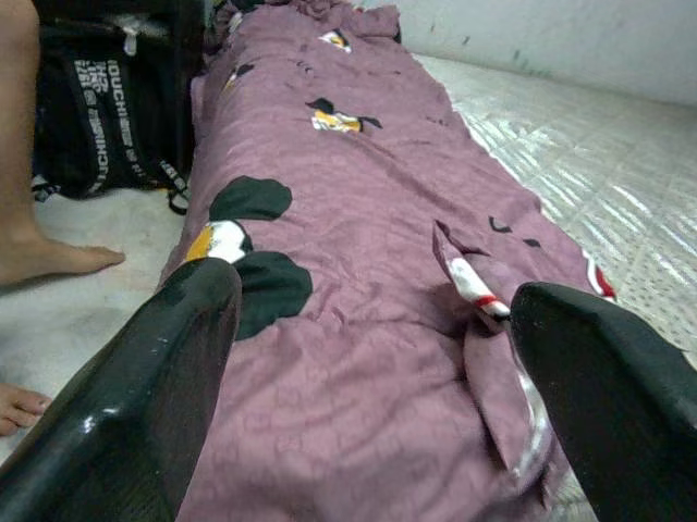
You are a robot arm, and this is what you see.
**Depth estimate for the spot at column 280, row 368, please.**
Roughly 29.0 cm.

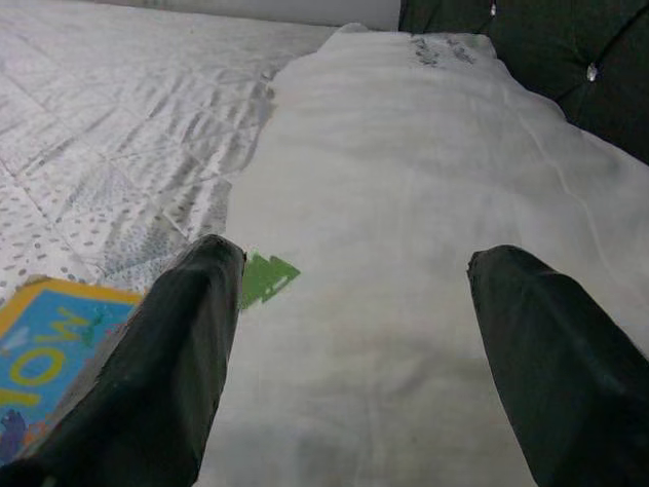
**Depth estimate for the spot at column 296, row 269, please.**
Roughly 21.8 cm.

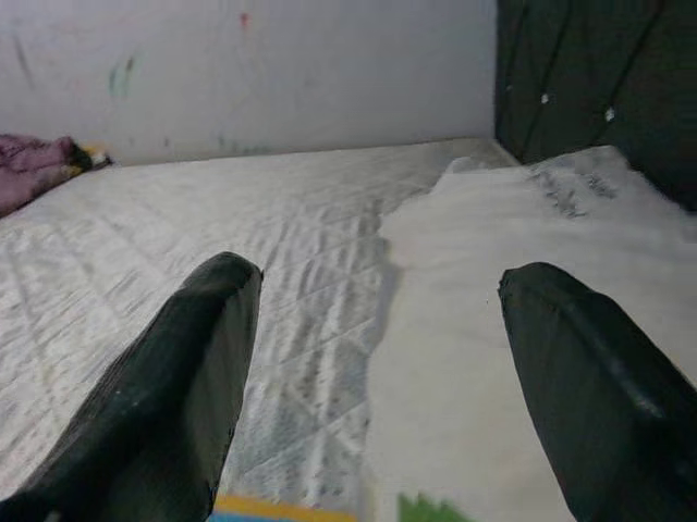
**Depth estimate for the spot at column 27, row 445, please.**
Roughly 42.1 cm.

